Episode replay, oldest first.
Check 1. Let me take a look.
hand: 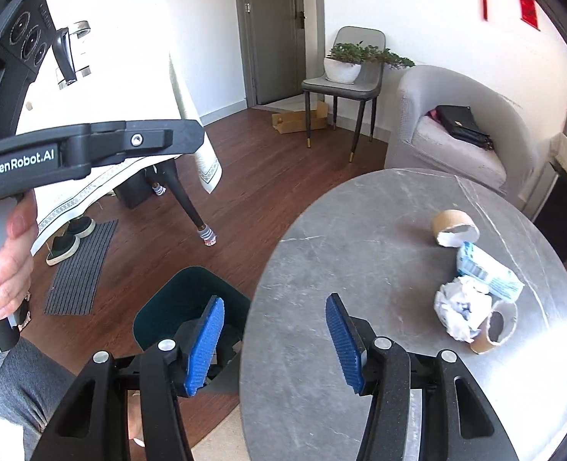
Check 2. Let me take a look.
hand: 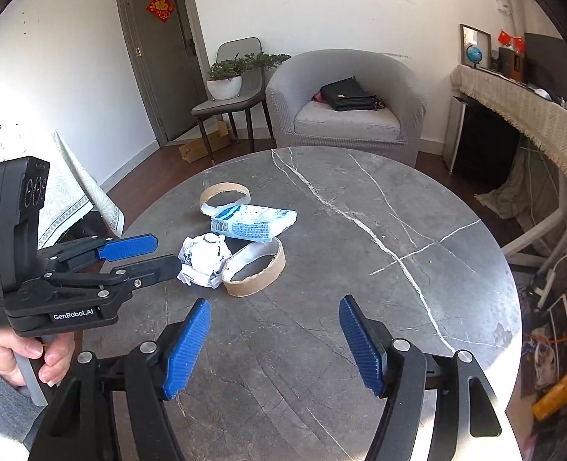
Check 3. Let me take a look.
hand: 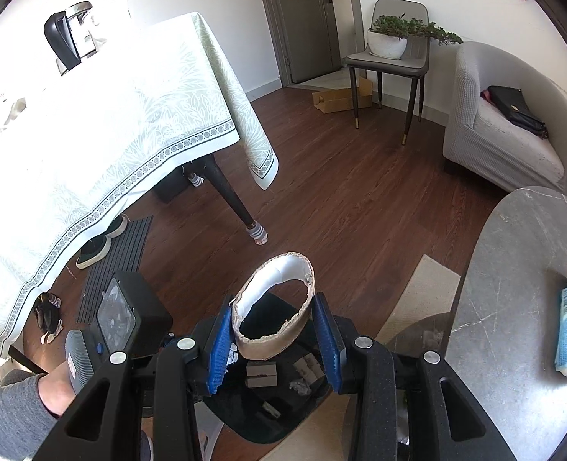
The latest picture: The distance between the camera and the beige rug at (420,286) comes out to 62.1 centimetres.
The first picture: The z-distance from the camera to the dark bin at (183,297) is 50.5 centimetres.
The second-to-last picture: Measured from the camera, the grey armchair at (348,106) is 100.3 centimetres away.
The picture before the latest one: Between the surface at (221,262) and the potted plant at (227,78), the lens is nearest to the surface at (221,262).
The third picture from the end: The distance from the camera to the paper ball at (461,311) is 12.5 centimetres.
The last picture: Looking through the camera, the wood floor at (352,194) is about 91.1 centimetres away.
